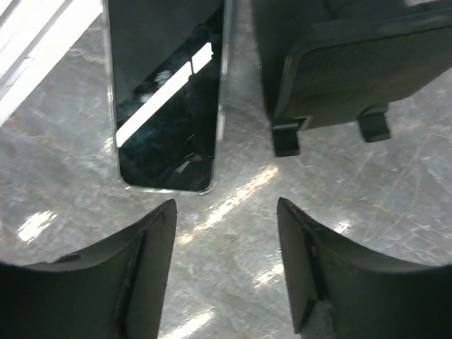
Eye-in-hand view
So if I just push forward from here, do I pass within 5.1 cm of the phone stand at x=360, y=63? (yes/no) No.
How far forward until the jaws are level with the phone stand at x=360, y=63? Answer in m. 0.006 m.
